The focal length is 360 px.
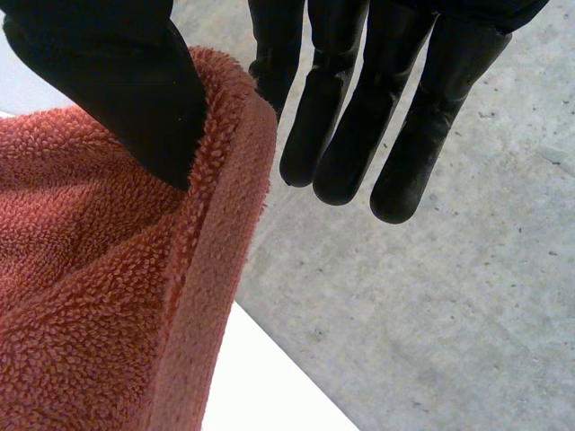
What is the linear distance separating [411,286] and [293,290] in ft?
0.72

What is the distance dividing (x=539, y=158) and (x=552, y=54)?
0.574 feet

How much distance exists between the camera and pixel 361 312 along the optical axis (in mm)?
649

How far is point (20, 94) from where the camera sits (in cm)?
74.3

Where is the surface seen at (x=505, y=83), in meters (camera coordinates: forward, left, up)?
(0.599, -0.378, 0.222)

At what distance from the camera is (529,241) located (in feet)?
1.88

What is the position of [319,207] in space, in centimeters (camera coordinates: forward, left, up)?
(68.8, -6.8, 0.9)

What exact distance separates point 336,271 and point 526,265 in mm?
314

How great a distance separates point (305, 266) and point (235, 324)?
0.17 m

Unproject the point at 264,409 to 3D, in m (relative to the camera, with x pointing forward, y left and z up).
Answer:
(0.520, 0.029, -0.290)

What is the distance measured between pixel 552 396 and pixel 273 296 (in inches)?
19.01

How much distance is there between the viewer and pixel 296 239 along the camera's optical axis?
2.291 feet

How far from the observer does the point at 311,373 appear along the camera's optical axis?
66.8cm

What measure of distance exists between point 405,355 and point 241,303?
1.071ft

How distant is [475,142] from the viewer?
0.61 meters

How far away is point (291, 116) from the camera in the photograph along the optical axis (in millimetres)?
719

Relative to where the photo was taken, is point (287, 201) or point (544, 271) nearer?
point (544, 271)

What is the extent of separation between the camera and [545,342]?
0.56 meters

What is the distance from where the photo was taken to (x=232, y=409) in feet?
1.55
